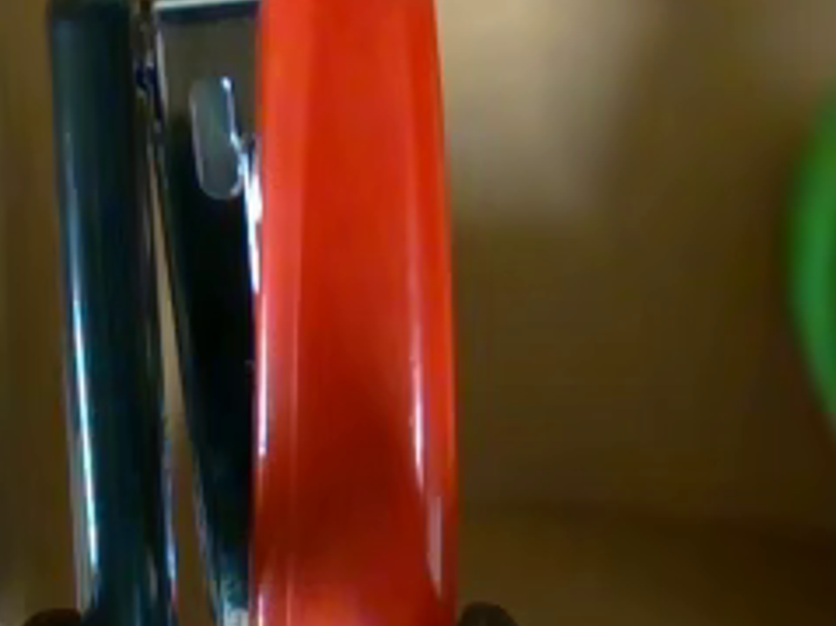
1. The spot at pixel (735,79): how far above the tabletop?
0.0 centimeters
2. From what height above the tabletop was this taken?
17.2 centimeters
